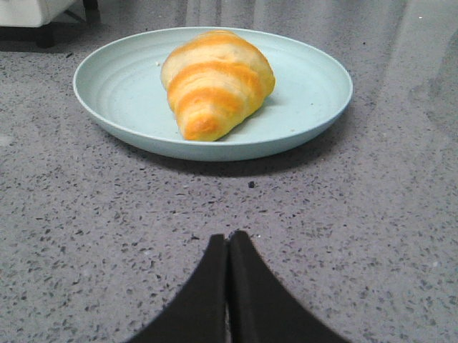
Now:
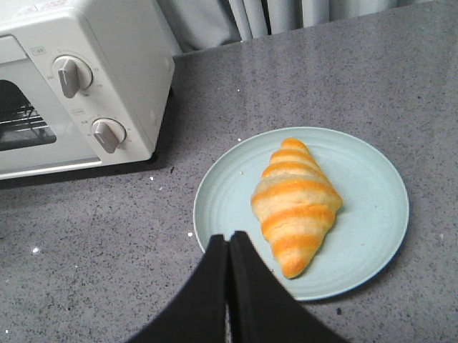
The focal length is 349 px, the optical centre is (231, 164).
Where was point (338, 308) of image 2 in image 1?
[251, 182]
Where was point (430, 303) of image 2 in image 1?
[369, 185]
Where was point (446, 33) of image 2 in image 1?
[392, 13]
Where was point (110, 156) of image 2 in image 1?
out of view
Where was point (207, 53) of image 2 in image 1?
out of view
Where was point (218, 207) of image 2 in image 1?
[117, 84]
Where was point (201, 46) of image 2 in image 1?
out of view
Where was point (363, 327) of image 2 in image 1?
[281, 201]
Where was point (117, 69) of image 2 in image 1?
out of view
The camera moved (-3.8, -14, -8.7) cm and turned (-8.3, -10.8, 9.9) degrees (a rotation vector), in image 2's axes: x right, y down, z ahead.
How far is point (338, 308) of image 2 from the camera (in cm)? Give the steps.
In image 1: (251, 182)
Lens distortion: small
Without the rotation = (251, 182) rotated by (8.3, 10.8, -9.9) degrees = (317, 122)
Shift in y = 122 - 308 = -186 px
Pixels from centre = 122 - 164 = -42 px
Depth = (focal length * move down - pixels from centre * move ahead) / shift = (349 * (-14) - (-42) * (-8.7)) / (-186) = (-4886 - 365.4) / (-186) = -5251.4 / (-186) = 28.2 cm
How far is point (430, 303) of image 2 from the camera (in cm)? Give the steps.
In image 1: (369, 185)
Lens distortion: small
Without the rotation = (369, 185) rotated by (8.3, 10.8, -9.9) degrees = (451, 101)
Shift in y = 101 - 303 = -202 px
Pixels from centre = 101 - 164 = -63 px
Depth = (focal length * move down - pixels from centre * move ahead) / shift = (349 * (-14) - (-63) * (-8.7)) / (-202) = (-4886 - 548.1) / (-202) = -5434.1 / (-202) = 26.9 cm
